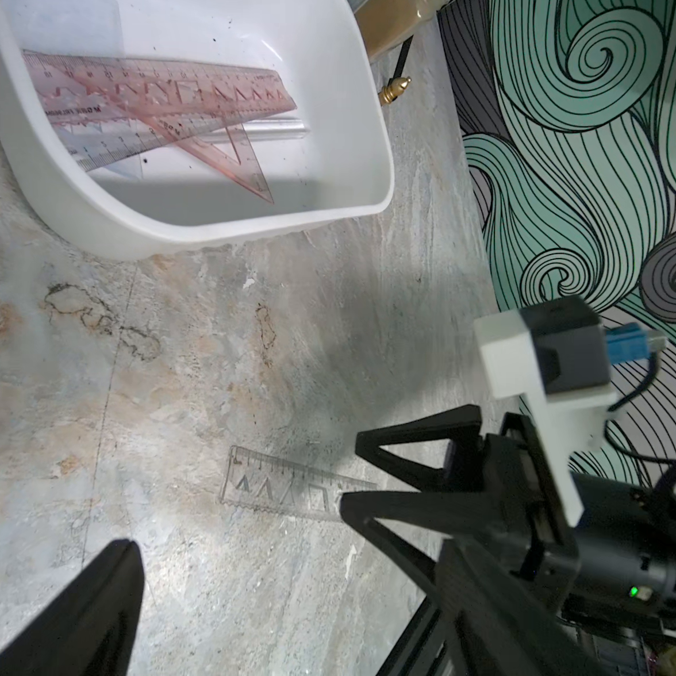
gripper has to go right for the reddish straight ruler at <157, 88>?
Nope

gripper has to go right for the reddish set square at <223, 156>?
Nope

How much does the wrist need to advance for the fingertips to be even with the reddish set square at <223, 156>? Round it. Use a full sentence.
Only counting the approach direction, the reddish set square at <223, 156> is forward of the fingertip plane by 20 cm.

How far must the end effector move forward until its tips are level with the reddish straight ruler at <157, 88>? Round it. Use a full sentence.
Along where the gripper points, the separation between its tips and the reddish straight ruler at <157, 88> is 19 cm.

